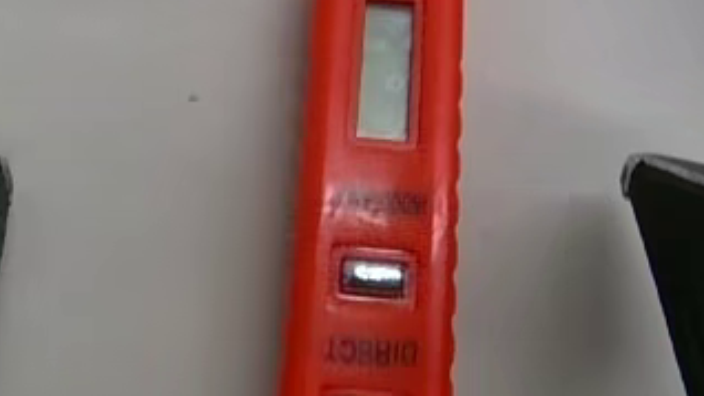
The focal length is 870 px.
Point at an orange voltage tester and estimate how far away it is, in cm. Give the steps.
Location: (366, 372)
Endpoints: (310, 67), (458, 71)
Apparent span = √((458 − 310)² + (71 − 67)²) = 148 px
True span ≈ 1.6 cm
Distance from the camera = focal length × true span / apparent span = 870 × 1.6 / 148 = 9.4 cm
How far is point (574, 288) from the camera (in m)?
0.099
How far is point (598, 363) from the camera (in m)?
0.097
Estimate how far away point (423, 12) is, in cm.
9.6
